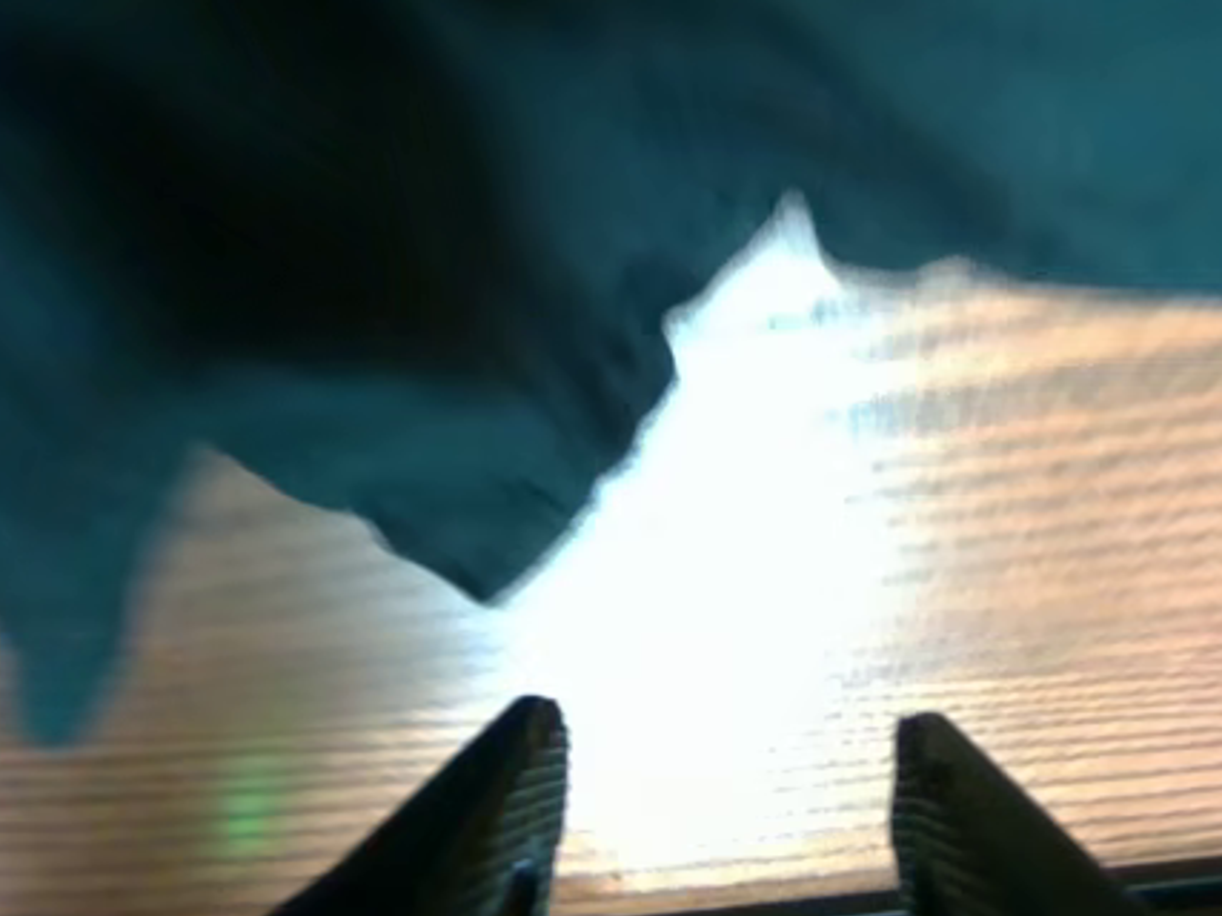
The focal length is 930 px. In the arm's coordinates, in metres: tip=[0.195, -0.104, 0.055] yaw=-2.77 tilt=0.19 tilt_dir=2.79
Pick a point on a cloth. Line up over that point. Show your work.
Cloth: pixel (296, 170)
Going straight down, the gripper lands at: (671, 394)
Error right in the image ≈ -0.049 m
Error up in the image ≈ 0.039 m
Image right, in the arm's axes = (cos(yaw), sin(yaw)) = (cos(-2.77), sin(-2.77)) = (-0.932, -0.363)
Image up, in the arm's axes = (-sin(yaw), cos(yaw)) = (0.363, -0.932)
Move = error right × image right + error up × image up = -0.049 × (-0.932, -0.363) + 0.039 × (0.363, -0.932) = (0.060, -0.019) m
Target = tip + move = (0.195, -0.104) + (0.060, -0.019) = (0.255, -0.123) m
Distance to move = √(0.060² + (-0.019)²) = 0.063 m
Lined up to begin with (within 0.02 m)? 0.063 ≥ 0.02, so no
